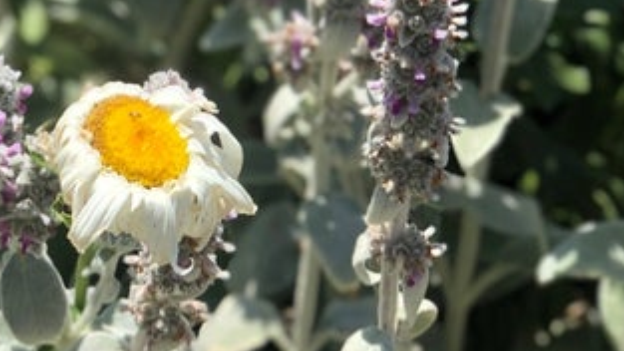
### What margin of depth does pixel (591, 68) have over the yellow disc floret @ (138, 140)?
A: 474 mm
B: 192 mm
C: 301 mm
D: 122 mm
C

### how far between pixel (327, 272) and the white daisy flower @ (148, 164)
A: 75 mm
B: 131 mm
B

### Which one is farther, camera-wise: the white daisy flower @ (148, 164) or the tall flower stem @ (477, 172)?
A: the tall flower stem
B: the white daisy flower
A

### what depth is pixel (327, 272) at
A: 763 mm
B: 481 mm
A

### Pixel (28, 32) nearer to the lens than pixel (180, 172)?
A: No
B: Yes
A

